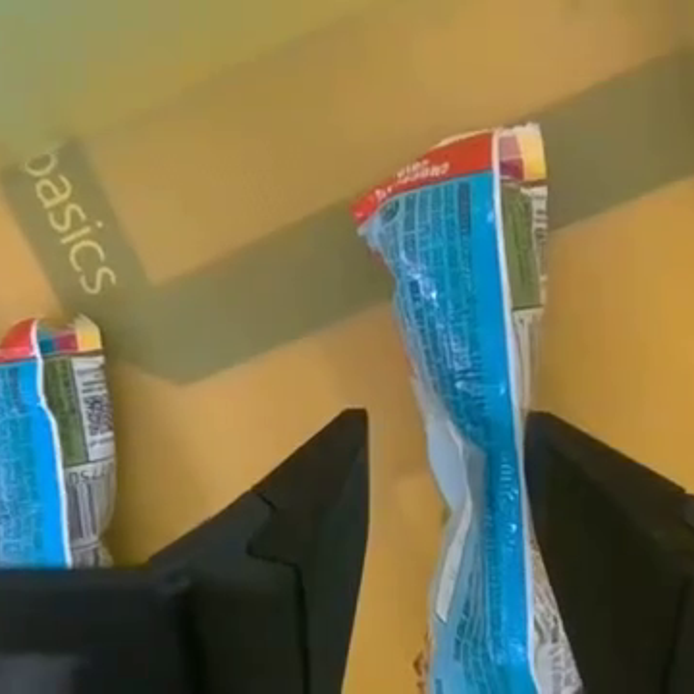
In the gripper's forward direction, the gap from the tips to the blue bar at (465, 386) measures 1.3 cm.
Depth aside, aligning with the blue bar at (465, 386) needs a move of 0.3 cm right and 0.6 cm up.
